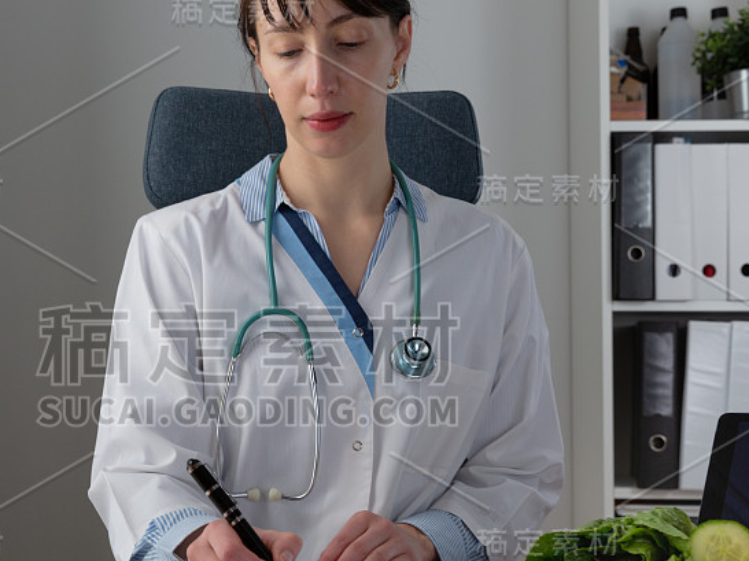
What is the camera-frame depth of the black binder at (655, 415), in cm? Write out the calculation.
Edges: (660, 322), (656, 488)
True size across the line of sight ≈ 35.1 cm
Apparent size = √((660 − 656)² + (488 − 322)²) = 166 px
Focal length ≈ 950 px
Distance from the camera = focal length × true size ÷ apparent size = 950 × 35.1 ÷ 166 = 200.9 cm
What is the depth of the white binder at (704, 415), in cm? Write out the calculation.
Edges: (710, 321), (699, 490)
True size across the line of sight ≈ 35.1 cm
Apparent size = √((710 − 699)² + (490 − 321)²) = 169 px
Distance from the camera = focal length × true size ÷ apparent size = 950 × 35.1 ÷ 169 = 197.3 cm
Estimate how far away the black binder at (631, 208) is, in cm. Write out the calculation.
Edges: (633, 135), (633, 301)
True size across the line of sight ≈ 35.0 cm
Apparent size = 301 − 135 = 166 px
Distance from the camera = focal length × true size ÷ apparent size = 950 × 35.0 ÷ 166 = 200.3 cm
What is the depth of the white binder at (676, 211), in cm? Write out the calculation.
Edges: (672, 143), (674, 301)
True size across the line of sight ≈ 33.1 cm
Apparent size = √((674 − 672)² + (301 − 143)²) = 158 px
Distance from the camera = focal length × true size ÷ apparent size = 950 × 33.1 ÷ 158 = 199.0 cm
